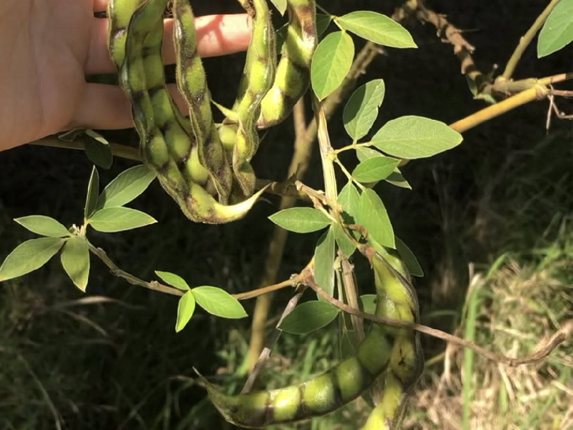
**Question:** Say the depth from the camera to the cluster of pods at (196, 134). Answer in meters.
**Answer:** Roughly 0.365 m.

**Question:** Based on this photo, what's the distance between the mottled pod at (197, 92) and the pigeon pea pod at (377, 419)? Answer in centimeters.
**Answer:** Roughly 12.7 cm.

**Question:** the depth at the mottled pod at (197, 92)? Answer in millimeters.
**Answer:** Roughly 362 mm.

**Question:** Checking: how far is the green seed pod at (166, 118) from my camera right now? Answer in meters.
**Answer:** Roughly 0.382 m.

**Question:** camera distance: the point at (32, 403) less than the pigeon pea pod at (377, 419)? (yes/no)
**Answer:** No.

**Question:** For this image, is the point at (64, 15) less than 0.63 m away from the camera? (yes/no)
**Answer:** Yes.

